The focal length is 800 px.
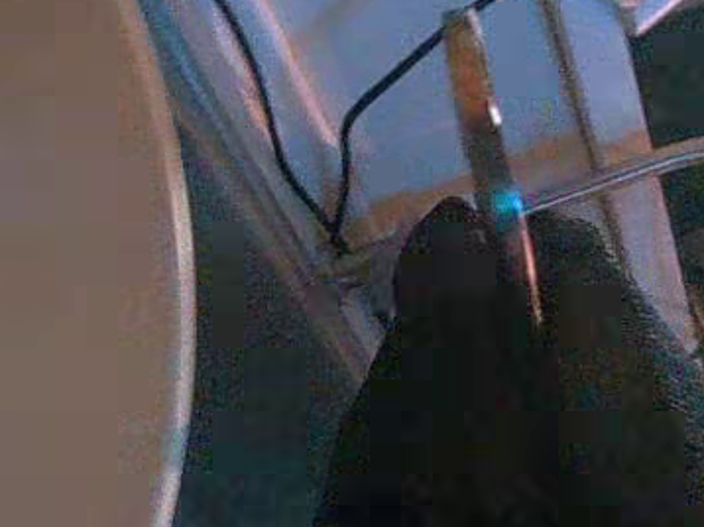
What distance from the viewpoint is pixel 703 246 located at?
61.7 centimetres

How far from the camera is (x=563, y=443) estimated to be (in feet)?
0.209

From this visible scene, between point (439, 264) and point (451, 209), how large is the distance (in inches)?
0.44

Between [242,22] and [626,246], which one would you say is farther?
[626,246]

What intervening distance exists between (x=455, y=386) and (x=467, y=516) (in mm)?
11

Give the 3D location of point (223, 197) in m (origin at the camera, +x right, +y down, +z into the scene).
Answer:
(-0.068, -0.035, 0.432)

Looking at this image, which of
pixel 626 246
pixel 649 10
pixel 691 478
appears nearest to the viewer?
pixel 691 478

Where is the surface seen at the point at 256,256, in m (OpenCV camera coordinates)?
(-0.054, -0.004, 0.463)

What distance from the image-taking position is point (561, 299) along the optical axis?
7.4 cm

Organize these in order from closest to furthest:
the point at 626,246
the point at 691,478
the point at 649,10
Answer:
the point at 691,478, the point at 649,10, the point at 626,246

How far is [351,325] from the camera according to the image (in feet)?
1.679

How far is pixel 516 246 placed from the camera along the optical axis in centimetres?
8.0

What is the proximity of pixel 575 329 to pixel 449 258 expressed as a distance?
1.6 centimetres

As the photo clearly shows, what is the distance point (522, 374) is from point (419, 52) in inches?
14.21

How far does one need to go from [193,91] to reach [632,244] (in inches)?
13.45

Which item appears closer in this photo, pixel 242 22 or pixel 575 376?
pixel 575 376

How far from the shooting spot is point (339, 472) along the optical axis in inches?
2.64

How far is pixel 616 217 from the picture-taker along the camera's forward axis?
1.833 ft

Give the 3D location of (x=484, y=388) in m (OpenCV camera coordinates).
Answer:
(0.011, 0.010, 0.067)

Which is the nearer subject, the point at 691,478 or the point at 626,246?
the point at 691,478

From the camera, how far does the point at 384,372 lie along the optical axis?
2.84 inches

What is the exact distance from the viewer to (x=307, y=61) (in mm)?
485
